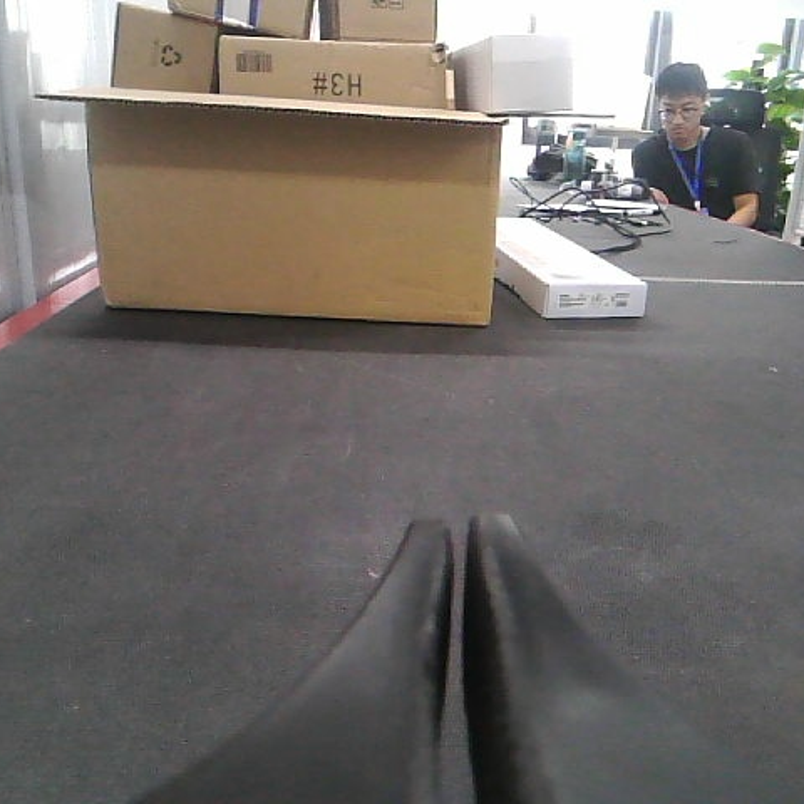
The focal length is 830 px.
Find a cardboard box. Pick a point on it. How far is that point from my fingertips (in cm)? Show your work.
Where the fingertips would meet: at (467, 572), depth ≈ 12.0 cm
Cardboard box: at (290, 208), depth ≈ 93.3 cm
Forward = object depth - fingertip depth = 93.3 - 12.0 = 81.3 cm
Right of the fingertips ≈ -19.7 cm
Down from the fingertips ≈ -20.7 cm
Distance = √(forward² + right² + down²) = √(81.3² + (-19.7)² + (-20.7)²) = 86.2 cm
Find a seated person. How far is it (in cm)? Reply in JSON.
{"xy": [692, 151], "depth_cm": 316.0}
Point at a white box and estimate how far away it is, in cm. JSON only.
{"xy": [570, 285], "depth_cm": 104.8}
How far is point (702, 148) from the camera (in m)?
3.14
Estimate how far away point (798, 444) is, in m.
0.69
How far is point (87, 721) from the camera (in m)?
0.35
